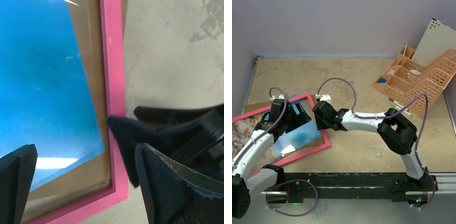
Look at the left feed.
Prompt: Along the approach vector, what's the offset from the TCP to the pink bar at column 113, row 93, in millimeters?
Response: 99 mm.

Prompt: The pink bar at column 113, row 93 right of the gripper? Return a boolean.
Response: True

